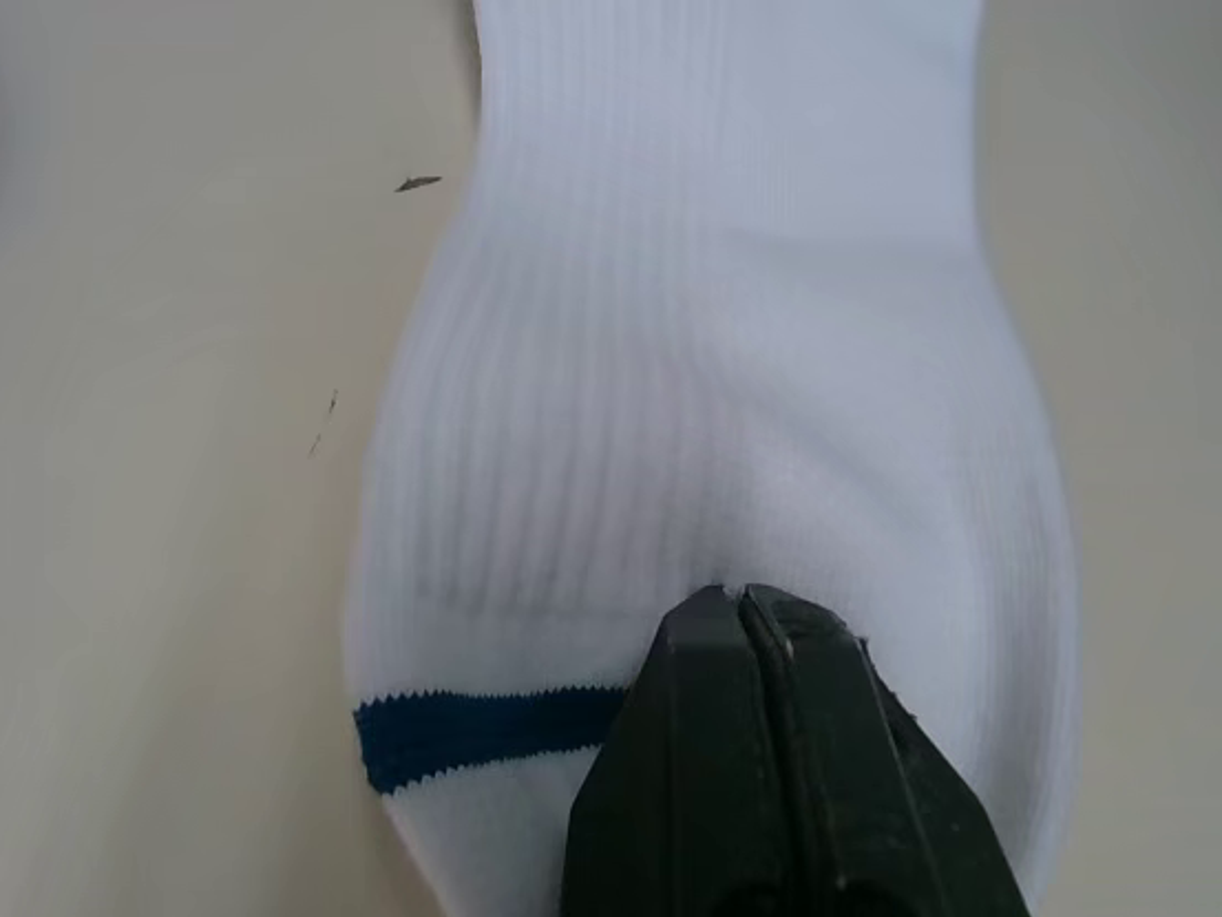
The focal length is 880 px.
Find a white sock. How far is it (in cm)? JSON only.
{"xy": [710, 348], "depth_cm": 10.7}
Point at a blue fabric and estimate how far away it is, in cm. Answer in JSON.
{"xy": [420, 734], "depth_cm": 8.4}
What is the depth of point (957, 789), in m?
0.065
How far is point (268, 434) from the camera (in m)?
0.113
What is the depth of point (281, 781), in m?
0.095
